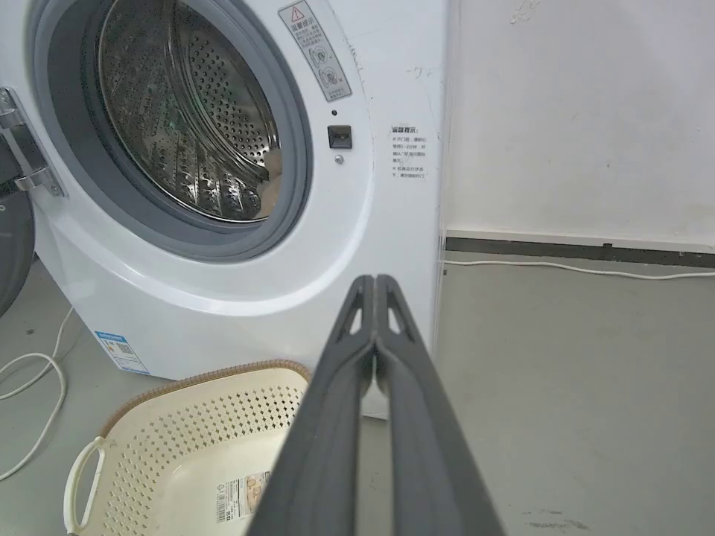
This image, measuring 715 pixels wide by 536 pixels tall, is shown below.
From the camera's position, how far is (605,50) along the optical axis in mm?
646

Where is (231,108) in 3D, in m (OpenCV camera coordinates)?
(-0.258, -0.325, 0.736)

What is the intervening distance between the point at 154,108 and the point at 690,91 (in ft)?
3.152

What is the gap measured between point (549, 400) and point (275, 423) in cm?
46.8

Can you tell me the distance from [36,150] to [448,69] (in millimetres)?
508

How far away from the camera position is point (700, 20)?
0.583 m

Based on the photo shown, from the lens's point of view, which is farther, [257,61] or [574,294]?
[574,294]

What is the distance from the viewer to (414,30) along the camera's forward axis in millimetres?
264

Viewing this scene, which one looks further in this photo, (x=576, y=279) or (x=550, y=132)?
(x=576, y=279)

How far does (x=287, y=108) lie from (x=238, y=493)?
539mm

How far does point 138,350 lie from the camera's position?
0.655 meters

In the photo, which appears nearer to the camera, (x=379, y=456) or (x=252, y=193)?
(x=379, y=456)

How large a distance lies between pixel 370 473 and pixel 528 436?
261 mm

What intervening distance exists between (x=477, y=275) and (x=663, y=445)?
48.3 cm

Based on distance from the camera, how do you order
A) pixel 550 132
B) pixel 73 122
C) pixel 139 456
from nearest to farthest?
pixel 73 122
pixel 139 456
pixel 550 132

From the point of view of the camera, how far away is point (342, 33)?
288mm

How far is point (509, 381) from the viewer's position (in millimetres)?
663

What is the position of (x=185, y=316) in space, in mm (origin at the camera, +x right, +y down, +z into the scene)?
(-261, 73, 554)

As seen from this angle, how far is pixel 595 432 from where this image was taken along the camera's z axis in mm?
571

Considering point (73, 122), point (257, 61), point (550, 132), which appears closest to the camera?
point (257, 61)

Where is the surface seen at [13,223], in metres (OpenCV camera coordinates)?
(-0.435, -0.056, 0.452)

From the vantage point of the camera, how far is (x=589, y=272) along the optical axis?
34.05 inches

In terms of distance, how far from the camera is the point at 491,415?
2.017 ft
